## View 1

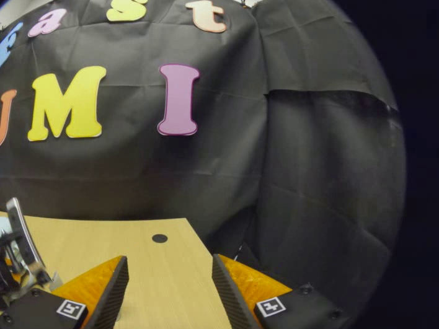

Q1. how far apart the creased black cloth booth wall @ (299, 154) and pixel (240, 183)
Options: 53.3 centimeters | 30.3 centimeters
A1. 30.3 centimeters

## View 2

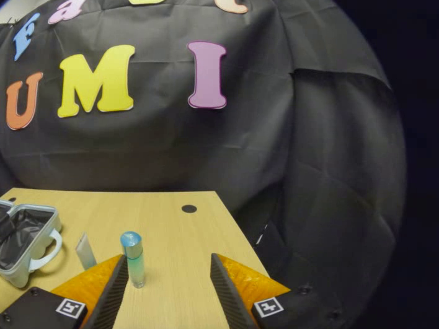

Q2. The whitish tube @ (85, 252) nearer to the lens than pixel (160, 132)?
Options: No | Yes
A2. Yes

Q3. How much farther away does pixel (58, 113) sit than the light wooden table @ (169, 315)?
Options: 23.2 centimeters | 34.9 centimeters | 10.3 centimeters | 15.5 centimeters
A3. 34.9 centimeters

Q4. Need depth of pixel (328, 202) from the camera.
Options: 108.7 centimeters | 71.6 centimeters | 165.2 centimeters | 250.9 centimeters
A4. 71.6 centimeters

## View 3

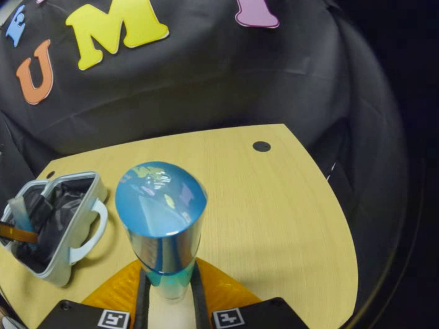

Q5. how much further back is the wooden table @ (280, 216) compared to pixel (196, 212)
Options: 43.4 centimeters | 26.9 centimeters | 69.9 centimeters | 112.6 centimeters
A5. 26.9 centimeters

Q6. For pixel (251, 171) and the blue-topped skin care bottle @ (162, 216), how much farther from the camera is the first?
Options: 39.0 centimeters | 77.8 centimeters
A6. 39.0 centimeters

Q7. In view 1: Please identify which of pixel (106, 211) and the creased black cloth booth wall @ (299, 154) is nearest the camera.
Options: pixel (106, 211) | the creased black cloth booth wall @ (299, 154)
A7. pixel (106, 211)

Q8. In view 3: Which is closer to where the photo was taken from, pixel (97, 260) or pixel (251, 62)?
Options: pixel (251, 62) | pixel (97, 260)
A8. pixel (97, 260)

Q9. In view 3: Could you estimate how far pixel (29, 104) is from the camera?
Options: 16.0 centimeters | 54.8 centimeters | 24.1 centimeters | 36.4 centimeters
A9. 54.8 centimeters

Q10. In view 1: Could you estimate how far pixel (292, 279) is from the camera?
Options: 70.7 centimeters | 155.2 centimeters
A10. 70.7 centimeters

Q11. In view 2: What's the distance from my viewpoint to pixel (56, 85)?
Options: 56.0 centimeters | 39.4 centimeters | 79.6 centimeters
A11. 56.0 centimeters

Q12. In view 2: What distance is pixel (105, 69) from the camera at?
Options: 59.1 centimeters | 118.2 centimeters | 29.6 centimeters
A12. 59.1 centimeters

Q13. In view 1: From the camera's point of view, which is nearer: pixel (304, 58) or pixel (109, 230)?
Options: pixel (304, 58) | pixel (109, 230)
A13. pixel (109, 230)

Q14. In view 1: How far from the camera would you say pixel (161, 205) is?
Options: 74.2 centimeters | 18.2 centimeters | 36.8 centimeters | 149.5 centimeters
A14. 74.2 centimeters

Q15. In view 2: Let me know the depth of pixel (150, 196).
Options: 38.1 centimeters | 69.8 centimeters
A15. 69.8 centimeters

